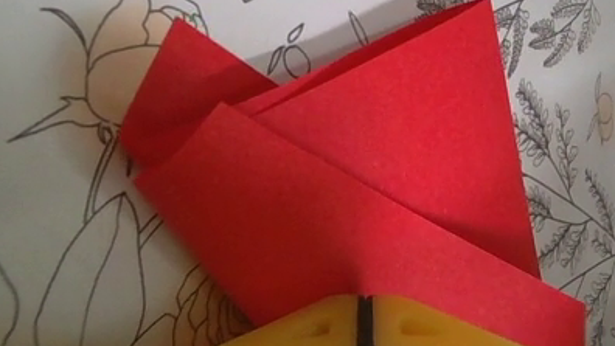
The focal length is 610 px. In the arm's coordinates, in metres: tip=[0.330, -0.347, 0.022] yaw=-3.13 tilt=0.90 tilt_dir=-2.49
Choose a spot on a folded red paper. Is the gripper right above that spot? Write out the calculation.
Folded red paper: pixel (379, 149)
Where the gripper would land: (336, 315)
Gap right in the image ≈ 0.003 m
Gap up in the image ≈ 0.027 m
Image right, in the arm's axes = (cos(yaw), sin(yaw)) = (cos(-3.13), sin(-3.13)) = (-1.000, -0.012)
Image up, in the arm's axes = (-sin(yaw), cos(yaw)) = (0.012, -1.000)
Move = gap right × image right + gap up × image up = 0.003 × (-1.000, -0.012) + 0.027 × (0.012, -1.000) = (-0.003, -0.027) m
New position = tip + move = (0.330, -0.347) + (-0.003, -0.027) = (0.327, -0.374) m
Length of the move = √((-0.003)² + (-0.027)²) = 0.027 m
Lined up (within 0.02 m)? 0.027 ≥ 0.02, so no
